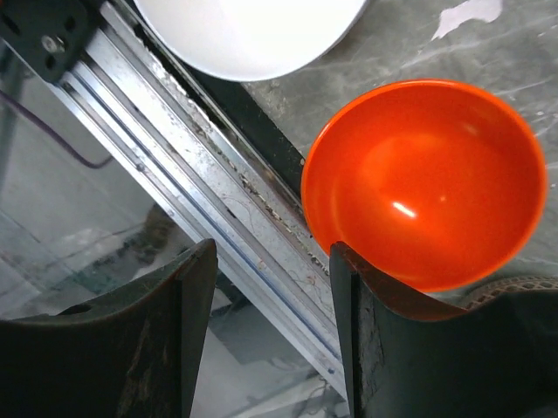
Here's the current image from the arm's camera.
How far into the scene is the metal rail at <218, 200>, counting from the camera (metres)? 0.271
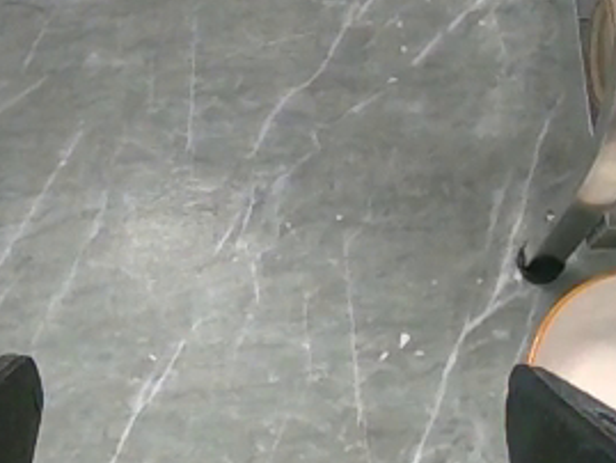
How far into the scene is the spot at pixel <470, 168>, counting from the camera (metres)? 0.479
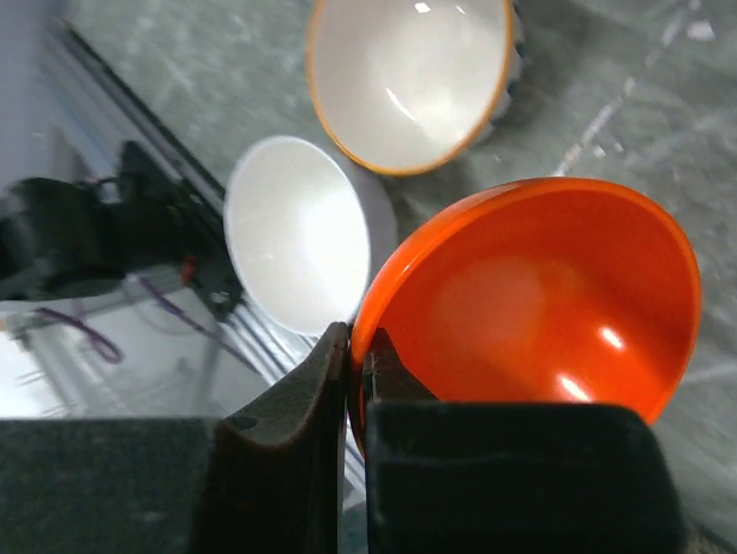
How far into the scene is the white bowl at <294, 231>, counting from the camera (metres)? 0.310
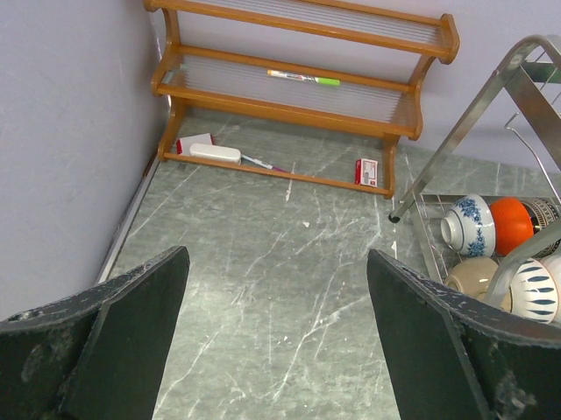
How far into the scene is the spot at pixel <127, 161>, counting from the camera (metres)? 0.637
